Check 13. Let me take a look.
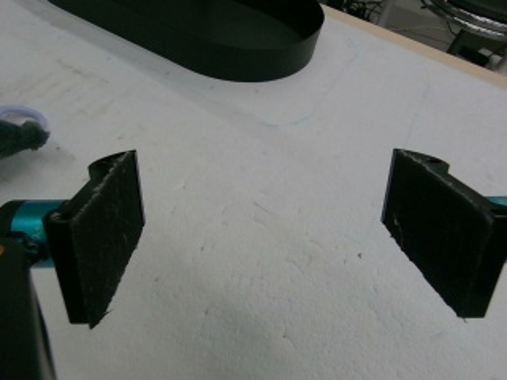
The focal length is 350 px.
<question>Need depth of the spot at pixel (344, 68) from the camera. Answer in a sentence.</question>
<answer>I'd say 312 mm.</answer>
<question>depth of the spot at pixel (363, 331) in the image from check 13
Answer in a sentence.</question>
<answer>The camera is 165 mm from the spot at pixel (363, 331) in the image from check 13.</answer>
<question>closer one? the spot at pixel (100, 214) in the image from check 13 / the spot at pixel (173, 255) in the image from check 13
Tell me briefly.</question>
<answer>The spot at pixel (100, 214) in the image from check 13.</answer>
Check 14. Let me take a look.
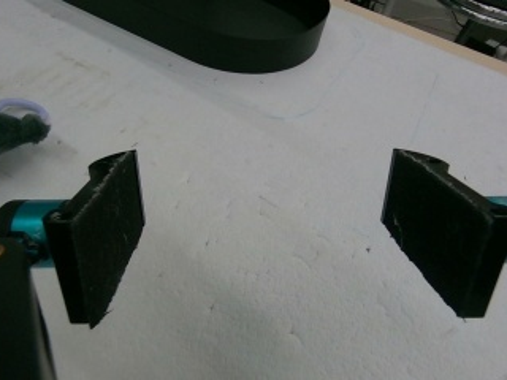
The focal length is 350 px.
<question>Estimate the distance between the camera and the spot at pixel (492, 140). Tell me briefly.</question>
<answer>264 mm or so.</answer>
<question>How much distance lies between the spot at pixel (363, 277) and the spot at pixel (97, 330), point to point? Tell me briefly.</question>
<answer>127 mm</answer>
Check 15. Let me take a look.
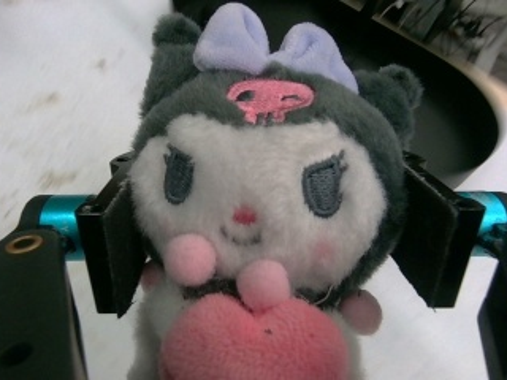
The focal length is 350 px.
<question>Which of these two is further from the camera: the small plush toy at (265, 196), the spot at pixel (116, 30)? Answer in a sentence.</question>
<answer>It's the spot at pixel (116, 30).</answer>
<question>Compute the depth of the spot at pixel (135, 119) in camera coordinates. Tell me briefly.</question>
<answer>247 mm or so.</answer>
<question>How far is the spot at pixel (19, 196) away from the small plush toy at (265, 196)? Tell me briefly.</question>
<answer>Looks like 191 mm.</answer>
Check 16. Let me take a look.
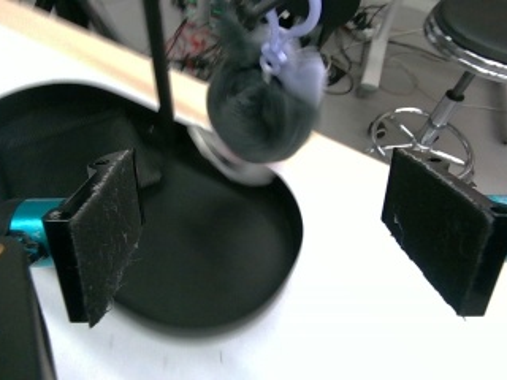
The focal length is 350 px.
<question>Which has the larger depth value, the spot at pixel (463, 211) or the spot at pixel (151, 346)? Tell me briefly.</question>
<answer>Looks like the spot at pixel (151, 346).</answer>
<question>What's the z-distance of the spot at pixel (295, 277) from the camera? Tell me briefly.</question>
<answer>About 256 mm from the camera.</answer>
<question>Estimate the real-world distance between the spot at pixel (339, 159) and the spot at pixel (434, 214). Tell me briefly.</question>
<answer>Straight line: 251 mm.</answer>
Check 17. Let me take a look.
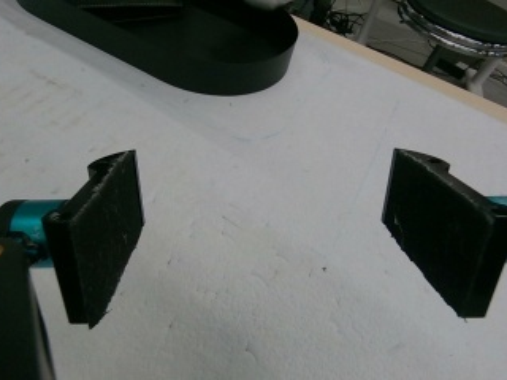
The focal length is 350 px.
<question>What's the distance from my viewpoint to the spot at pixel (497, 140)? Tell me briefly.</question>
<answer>Estimated at 318 mm.</answer>
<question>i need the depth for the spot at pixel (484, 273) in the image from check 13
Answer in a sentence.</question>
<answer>I'd estimate 78 mm.</answer>
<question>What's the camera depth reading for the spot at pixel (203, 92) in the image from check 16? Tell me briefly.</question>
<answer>Somewhere near 379 mm.</answer>
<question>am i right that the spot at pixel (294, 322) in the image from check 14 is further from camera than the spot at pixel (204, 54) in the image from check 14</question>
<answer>No.</answer>
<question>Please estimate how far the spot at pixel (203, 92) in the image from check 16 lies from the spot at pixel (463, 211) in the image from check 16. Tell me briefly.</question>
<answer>Around 335 mm, point to point.</answer>
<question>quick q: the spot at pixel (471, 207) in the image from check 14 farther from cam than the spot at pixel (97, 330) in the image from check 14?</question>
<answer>No.</answer>
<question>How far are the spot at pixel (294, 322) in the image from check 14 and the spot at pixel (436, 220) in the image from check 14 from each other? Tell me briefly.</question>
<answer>approx 89 mm</answer>
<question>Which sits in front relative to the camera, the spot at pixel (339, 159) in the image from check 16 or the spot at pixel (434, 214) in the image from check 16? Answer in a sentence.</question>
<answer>It's the spot at pixel (434, 214) in the image from check 16.</answer>
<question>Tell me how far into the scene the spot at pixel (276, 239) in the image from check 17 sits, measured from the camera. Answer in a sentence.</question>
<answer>That's 202 mm.</answer>
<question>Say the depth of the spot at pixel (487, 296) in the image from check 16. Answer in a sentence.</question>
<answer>That's 80 mm.</answer>
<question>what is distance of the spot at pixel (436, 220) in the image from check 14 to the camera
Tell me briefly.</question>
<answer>Somewhere near 91 mm.</answer>
